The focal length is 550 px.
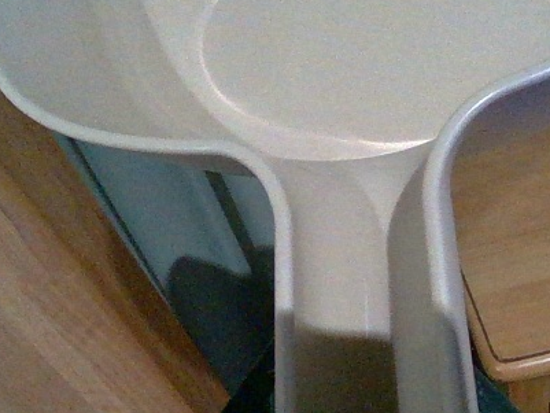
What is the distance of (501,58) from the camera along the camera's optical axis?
15.7 cm

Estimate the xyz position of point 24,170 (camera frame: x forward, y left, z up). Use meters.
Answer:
(0.292, 0.129, 0.018)

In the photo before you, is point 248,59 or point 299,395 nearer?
point 299,395

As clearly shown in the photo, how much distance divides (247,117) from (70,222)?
173 mm

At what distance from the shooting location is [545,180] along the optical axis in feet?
1.914

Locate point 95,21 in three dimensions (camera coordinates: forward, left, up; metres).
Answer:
(0.199, 0.062, 0.064)

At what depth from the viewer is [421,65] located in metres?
0.166

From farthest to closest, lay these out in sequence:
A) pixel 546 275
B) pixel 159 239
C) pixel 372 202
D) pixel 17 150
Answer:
pixel 159 239 → pixel 546 275 → pixel 17 150 → pixel 372 202

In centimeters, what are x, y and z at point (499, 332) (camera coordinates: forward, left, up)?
(44.7, -19.1, -10.7)

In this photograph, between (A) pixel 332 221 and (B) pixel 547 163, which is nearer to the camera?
(A) pixel 332 221

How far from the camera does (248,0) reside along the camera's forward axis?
194mm

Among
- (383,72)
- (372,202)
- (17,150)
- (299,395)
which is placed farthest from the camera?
(17,150)

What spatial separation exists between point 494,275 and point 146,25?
0.409m

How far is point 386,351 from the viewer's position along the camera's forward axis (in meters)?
0.088

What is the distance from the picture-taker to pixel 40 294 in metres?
0.326

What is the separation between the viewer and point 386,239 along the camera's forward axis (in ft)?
0.322

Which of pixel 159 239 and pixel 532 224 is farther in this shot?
pixel 159 239

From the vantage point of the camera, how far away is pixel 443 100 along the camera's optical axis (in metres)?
0.161

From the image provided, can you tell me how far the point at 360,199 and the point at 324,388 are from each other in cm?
3.8

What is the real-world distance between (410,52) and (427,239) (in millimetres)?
107

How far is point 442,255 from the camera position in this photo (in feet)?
0.244

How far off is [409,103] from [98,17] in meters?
0.114

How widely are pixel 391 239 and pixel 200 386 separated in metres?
0.354
